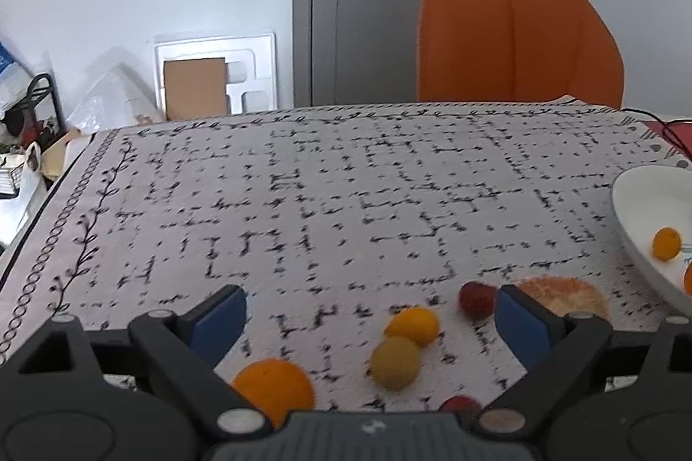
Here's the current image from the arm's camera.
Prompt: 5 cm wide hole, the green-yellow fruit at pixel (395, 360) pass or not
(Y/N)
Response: Y

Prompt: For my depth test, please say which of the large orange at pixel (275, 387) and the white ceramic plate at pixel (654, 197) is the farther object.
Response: white ceramic plate

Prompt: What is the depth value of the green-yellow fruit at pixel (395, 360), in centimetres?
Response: 21.1

